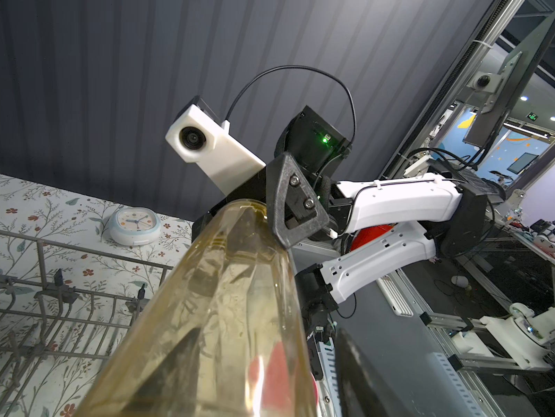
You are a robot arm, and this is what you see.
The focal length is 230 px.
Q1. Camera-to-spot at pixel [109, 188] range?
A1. 61 cm

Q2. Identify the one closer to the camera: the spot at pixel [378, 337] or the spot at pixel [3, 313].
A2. the spot at pixel [3, 313]

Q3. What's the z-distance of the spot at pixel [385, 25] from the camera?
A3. 51 cm

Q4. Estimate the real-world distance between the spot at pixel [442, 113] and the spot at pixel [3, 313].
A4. 94 cm

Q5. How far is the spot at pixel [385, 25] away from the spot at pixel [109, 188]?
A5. 76 cm

